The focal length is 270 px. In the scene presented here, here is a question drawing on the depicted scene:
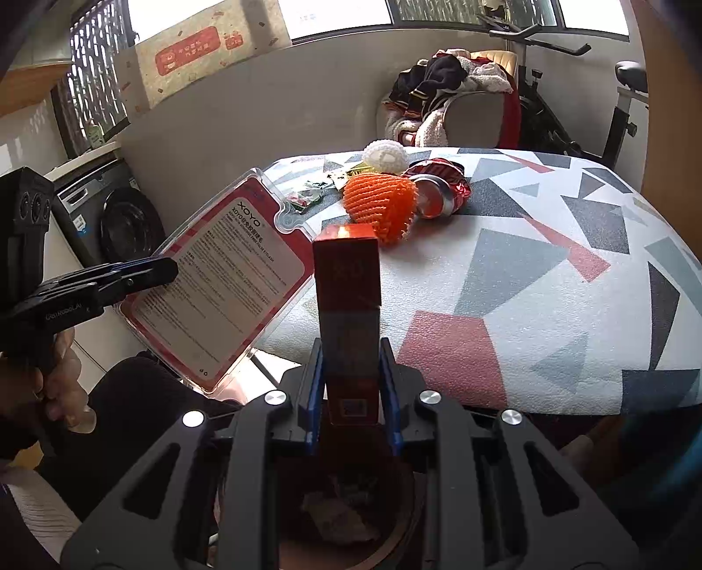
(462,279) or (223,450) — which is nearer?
(223,450)

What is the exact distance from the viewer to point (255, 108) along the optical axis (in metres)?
1.07

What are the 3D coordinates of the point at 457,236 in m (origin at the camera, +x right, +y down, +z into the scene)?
(0.118, -0.049, 0.280)

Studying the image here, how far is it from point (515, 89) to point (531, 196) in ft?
2.65

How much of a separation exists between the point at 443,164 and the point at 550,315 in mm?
245

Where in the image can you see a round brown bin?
(346, 517)

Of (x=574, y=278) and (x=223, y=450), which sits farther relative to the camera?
(x=574, y=278)

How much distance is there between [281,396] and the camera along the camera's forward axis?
3.06 inches

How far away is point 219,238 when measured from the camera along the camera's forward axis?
0.18m

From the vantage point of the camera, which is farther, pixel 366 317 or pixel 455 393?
pixel 455 393

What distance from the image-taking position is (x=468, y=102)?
2.399 ft

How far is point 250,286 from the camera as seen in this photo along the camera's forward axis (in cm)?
19.9

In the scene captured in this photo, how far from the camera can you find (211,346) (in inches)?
7.20

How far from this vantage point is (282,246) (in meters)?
0.21

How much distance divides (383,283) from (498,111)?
38.57 inches

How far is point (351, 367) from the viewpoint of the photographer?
0.10m

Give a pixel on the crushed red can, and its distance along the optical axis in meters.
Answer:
[438, 190], 0.282 meters

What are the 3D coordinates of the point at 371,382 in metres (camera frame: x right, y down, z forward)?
(0.008, 0.041, 0.104)

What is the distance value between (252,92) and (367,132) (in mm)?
638
